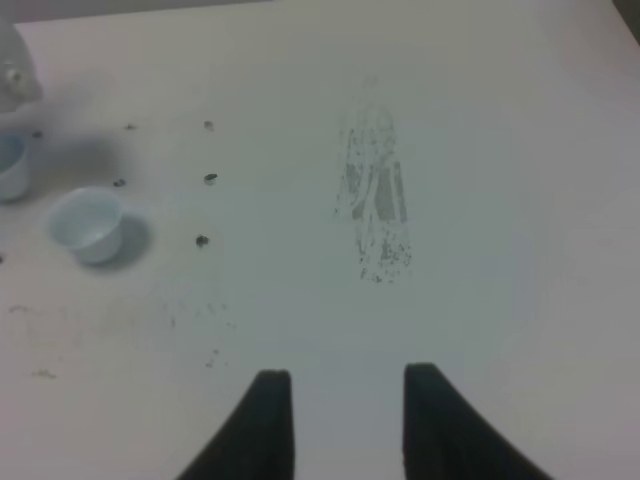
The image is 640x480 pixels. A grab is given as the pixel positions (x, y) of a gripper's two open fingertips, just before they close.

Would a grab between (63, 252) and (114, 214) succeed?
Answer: No

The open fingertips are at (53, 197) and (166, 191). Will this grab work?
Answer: No

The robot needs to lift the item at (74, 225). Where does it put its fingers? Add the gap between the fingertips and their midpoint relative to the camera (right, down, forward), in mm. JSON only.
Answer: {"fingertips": [[42, 267], [133, 202]], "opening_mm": 81, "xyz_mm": [-172, -8, 455]}

